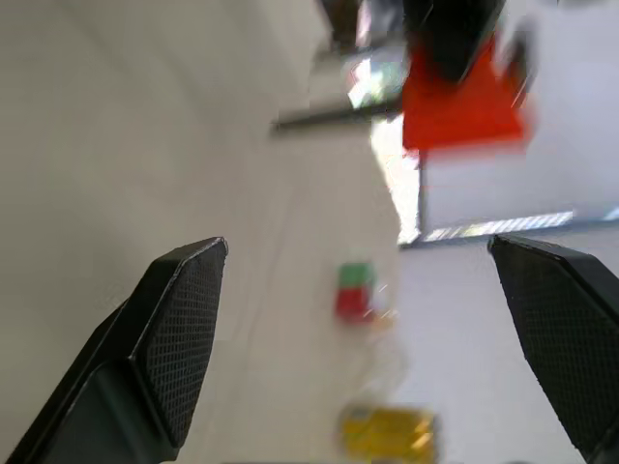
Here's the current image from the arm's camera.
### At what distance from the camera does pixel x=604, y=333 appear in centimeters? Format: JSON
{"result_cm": 6.1}

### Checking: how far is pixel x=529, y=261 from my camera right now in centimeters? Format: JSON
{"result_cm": 8.4}

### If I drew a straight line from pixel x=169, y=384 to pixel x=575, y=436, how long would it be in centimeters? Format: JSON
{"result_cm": 7.3}

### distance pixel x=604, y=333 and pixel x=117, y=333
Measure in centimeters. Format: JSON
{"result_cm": 7.8}

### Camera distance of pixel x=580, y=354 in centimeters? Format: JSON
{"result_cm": 6.6}

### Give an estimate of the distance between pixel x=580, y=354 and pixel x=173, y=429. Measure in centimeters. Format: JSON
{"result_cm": 7.2}

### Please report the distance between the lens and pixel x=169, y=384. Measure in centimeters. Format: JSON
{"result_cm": 6.6}

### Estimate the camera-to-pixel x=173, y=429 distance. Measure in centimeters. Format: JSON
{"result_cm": 6.6}

